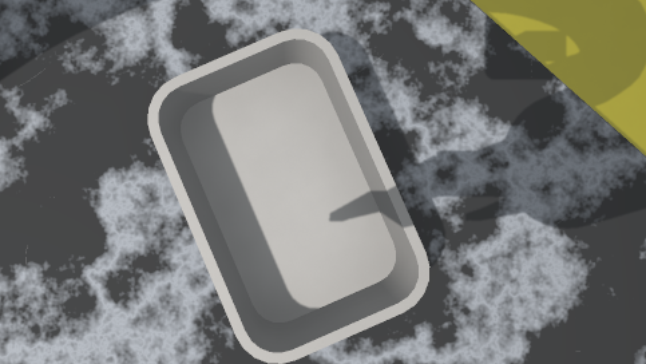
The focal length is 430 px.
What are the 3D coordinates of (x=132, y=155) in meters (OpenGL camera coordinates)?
(-0.125, 0.018, -0.271)

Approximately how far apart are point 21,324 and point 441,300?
27.3cm

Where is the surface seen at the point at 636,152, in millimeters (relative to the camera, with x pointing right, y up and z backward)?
(204, 20, -298)

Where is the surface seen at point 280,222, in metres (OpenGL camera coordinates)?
(-0.028, -0.026, -0.276)

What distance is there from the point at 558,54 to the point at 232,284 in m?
1.17

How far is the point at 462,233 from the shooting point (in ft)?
0.95

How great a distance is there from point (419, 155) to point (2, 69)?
0.925 feet

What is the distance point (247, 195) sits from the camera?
0.899ft

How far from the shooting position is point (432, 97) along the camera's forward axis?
0.942ft

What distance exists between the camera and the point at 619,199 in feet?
0.97

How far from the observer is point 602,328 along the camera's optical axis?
0.30m

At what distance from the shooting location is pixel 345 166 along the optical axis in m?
0.28

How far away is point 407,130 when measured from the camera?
28.6cm

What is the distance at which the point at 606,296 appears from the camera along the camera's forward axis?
29.7 centimetres

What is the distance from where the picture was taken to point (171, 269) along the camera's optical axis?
27.3 cm

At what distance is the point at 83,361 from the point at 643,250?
37.0 centimetres
